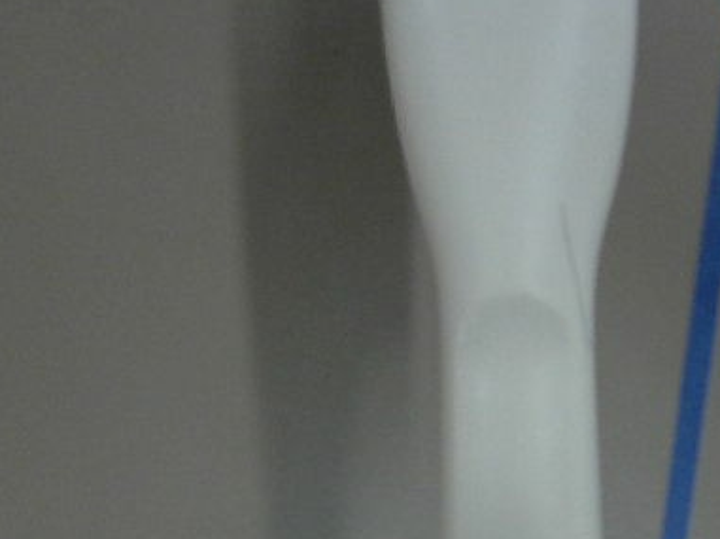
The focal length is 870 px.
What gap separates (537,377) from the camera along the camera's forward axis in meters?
0.120

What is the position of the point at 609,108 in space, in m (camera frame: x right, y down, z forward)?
(0.035, -0.023, 0.122)

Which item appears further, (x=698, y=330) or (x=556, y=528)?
(x=698, y=330)

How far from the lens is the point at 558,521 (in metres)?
0.120

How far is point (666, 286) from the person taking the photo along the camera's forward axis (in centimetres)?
30.0

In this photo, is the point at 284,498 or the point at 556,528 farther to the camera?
the point at 284,498

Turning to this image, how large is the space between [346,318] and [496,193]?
0.623 ft

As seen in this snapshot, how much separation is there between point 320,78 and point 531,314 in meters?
0.187

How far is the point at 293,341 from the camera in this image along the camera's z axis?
0.307 m

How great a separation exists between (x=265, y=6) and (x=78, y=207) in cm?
9.0

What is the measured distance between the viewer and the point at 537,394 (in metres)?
0.120

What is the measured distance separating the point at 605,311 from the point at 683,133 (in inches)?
2.62

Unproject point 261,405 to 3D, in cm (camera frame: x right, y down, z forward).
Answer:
(-3.4, 4.8, 31.1)

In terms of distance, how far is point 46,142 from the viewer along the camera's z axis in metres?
0.294

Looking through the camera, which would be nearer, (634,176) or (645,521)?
(634,176)

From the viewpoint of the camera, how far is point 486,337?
0.120 m

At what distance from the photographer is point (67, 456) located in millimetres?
317

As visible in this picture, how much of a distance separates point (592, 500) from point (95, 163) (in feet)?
0.720

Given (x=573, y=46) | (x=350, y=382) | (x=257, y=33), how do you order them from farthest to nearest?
(x=350, y=382) → (x=257, y=33) → (x=573, y=46)

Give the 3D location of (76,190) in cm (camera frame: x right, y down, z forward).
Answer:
(-9.2, -2.6, 29.7)

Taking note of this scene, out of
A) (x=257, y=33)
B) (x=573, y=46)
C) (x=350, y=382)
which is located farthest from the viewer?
(x=350, y=382)

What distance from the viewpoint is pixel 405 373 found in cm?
30.8

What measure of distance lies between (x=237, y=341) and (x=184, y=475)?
5.4cm
